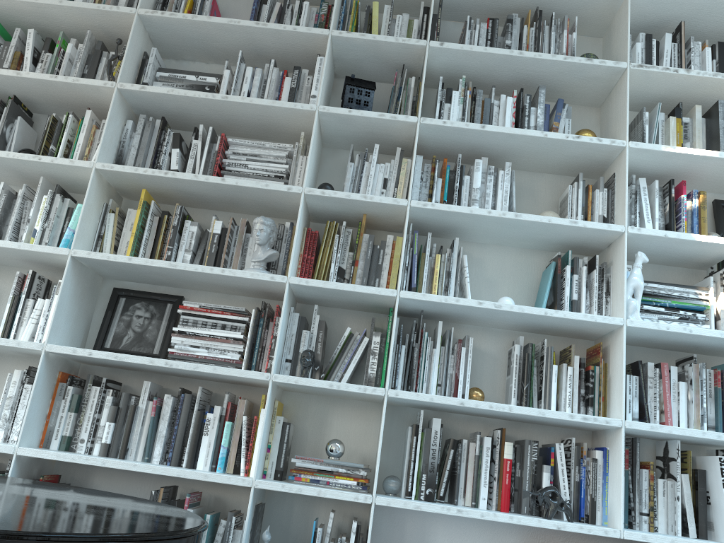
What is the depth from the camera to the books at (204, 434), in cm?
240.0
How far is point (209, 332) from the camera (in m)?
2.505
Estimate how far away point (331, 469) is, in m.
2.300
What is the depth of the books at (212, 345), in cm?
249.9
